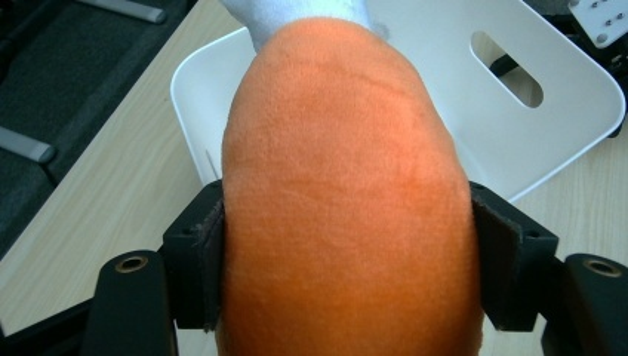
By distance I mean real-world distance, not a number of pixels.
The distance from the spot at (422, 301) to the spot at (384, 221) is 2 cm.
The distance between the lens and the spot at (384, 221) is 7 cm.
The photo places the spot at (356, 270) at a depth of 7 cm.
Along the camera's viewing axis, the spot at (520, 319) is 7 cm out.
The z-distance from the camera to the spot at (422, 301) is 7 cm.
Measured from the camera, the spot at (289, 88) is 8 cm away.
